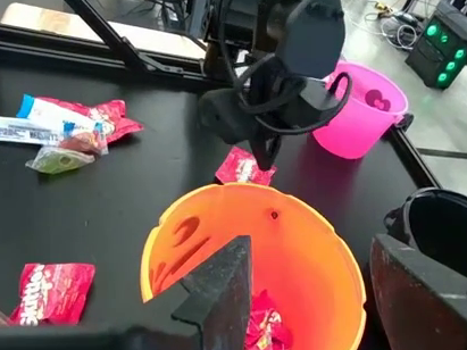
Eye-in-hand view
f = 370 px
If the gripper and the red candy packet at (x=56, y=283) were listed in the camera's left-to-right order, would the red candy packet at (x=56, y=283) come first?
yes
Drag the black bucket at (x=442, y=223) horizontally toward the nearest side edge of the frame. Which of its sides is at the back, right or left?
left
